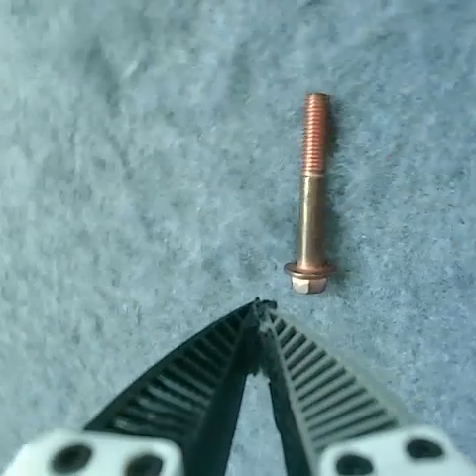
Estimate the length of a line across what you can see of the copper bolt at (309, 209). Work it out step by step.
Actual span ~ 7.5 cm
Edges: (309, 94), (309, 293)
Span in the image = 293 - 94 = 199 px
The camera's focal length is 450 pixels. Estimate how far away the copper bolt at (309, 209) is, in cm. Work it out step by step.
Distance from the camera = focal length * actual span / span in the image = 450 * 7.5 / 199 = 17.0 cm
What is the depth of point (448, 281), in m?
0.17
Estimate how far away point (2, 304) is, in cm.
24.3
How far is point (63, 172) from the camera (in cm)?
20.6
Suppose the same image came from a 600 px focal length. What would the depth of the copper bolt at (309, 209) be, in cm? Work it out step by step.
Distance from the camera = focal length * actual span / span in the image = 600 * 7.5 / 199 = 22.6 cm
